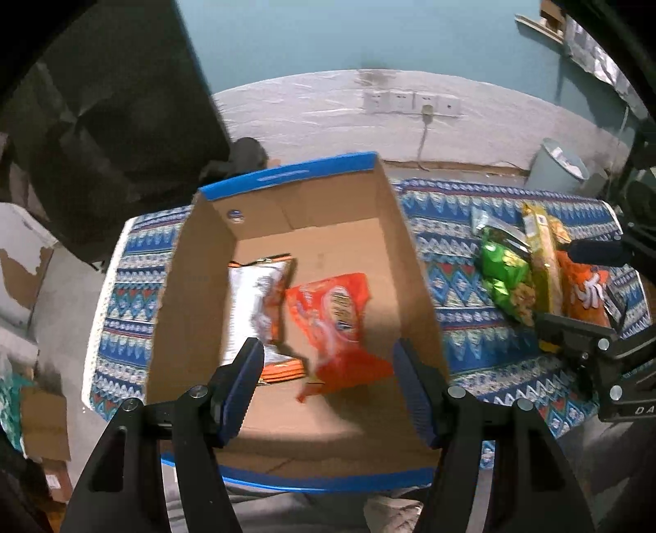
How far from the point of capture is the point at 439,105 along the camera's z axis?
2.124 feet

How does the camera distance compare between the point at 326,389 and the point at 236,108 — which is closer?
the point at 326,389

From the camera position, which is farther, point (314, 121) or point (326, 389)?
point (314, 121)

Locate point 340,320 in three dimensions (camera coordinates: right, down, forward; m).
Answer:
(0.012, 0.038, 0.213)

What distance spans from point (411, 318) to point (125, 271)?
1.559 feet

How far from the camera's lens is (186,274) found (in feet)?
0.78

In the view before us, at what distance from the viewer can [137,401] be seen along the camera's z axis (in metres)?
0.06

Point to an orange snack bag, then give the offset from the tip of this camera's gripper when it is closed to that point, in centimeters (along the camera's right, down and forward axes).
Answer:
(334, 324), offset (0.7, 0.5, 7.8)

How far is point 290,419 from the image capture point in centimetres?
23.2

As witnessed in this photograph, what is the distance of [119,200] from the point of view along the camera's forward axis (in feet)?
1.33

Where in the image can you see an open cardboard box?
[406,263]

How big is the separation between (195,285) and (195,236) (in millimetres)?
59

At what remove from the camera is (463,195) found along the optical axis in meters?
0.34

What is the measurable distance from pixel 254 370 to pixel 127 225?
1.724 feet

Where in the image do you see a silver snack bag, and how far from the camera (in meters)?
(252, 304), 0.239 meters

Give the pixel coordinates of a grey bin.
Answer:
(554,164)

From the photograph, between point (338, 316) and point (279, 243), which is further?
point (279, 243)

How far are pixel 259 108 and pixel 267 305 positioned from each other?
759mm

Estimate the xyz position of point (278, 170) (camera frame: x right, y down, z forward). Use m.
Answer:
(-0.055, -0.121, 0.266)

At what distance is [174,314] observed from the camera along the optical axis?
208mm

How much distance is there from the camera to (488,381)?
0.22m
